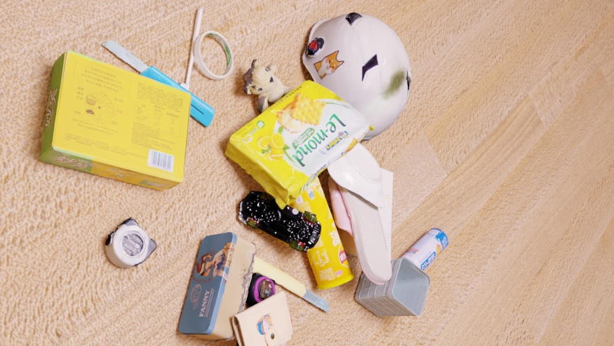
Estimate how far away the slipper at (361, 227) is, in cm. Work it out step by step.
Edges: (382, 169), (382, 284)
Physical size across the line of sight ≈ 21.9 cm
Size in the image = 284 − 169 = 115 px
Focal length ≈ 640 px
Distance = focal length × physical size ÷ size in the image = 640 × 21.9 ÷ 115 = 121.9 cm
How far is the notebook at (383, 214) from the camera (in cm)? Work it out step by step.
Edges: (392, 172), (389, 258)
Physical size across the line of sight ≈ 17.8 cm
Size in the image = √((392 − 389)² + (258 − 172)²) = 86 px
Distance = focal length × physical size ÷ size in the image = 640 × 17.8 ÷ 86 = 132.5 cm
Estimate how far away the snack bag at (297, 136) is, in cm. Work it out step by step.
Edges: (253, 178), (338, 97)
Physical size across the line of sight ≈ 21.1 cm
Size in the image = √((338 − 253)² + (178 − 97)²) = 117 px
Distance = focal length × physical size ÷ size in the image = 640 × 21.1 ÷ 117 = 115.4 cm
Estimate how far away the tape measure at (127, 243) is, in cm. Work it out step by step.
Edges: (110, 262), (144, 230)
Physical size across the line of sight ≈ 7.0 cm
Size in the image = √((144 − 110)² + (262 − 230)²) = 47 px
Distance = focal length × physical size ÷ size in the image = 640 × 7.0 ÷ 47 = 95.3 cm
